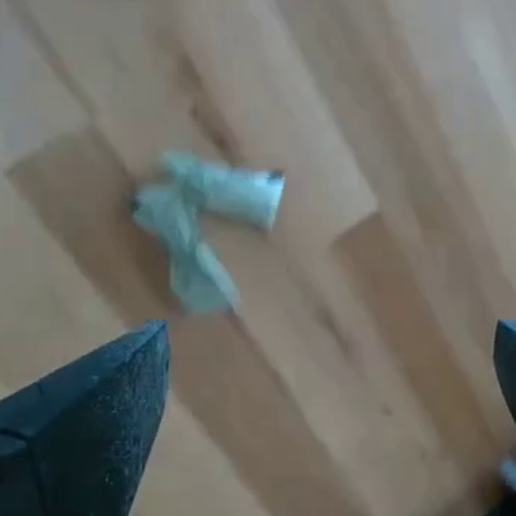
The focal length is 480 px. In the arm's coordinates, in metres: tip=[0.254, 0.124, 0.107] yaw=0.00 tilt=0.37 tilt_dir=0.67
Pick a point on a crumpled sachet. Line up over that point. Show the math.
Crumpled sachet: pixel (241, 194)
Where the gripper would land: (242, 262)
Offset right in the picture ≈ 0.000 m
Offset up in the picture ≈ 0.031 m
Picture right, in the arm's axes = (cos(yaw), sin(yaw)) = (cos(0.00), sin(0.00)) = (1.000, 0.000)
Picture up, in the arm's axes = (-sin(yaw), cos(yaw)) = (0.000, 1.000)
Move = offset right × picture right + offset up × picture up = 0.000 × (1.000, 0.000) + 0.031 × (0.000, 1.000) = (0.000, 0.031) m
Target = tip + move = (0.254, 0.124) + (0.000, 0.031) = (0.254, 0.155) m
Distance to move = √(0.000² + 0.031²) = 0.031 m
Lined up to begin with (within 0.02 m)? 0.031 ≥ 0.02, so no
